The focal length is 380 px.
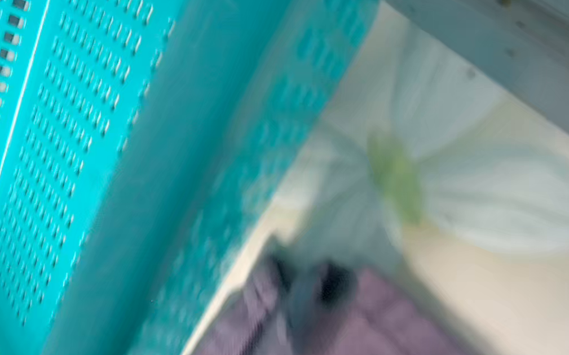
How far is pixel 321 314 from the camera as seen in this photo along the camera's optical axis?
144mm

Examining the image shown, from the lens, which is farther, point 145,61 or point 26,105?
point 26,105

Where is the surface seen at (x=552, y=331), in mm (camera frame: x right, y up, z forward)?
(70, -38, 119)

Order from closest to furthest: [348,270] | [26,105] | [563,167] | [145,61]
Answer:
[563,167], [348,270], [145,61], [26,105]

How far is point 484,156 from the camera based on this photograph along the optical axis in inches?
4.92

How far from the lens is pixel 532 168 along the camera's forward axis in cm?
12.1

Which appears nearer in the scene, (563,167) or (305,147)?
(563,167)

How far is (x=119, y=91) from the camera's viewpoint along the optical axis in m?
0.19

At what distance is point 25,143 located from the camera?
235mm

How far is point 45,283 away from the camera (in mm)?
225

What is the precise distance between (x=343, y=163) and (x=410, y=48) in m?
0.04

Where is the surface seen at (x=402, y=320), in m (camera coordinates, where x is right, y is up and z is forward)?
(0.036, -0.043, 0.133)

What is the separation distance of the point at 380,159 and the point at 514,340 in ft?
0.20

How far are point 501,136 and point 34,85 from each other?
0.842 ft

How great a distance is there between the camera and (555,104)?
127 mm

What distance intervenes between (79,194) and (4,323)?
0.13m

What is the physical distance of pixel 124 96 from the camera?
0.626 ft

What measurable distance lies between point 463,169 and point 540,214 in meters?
0.02

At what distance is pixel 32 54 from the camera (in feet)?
0.74

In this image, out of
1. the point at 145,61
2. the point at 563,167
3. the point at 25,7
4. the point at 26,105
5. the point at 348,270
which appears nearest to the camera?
the point at 563,167

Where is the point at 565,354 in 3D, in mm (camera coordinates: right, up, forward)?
(72, -44, 118)

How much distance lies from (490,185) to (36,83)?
0.25 metres

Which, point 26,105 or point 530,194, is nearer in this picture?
point 530,194
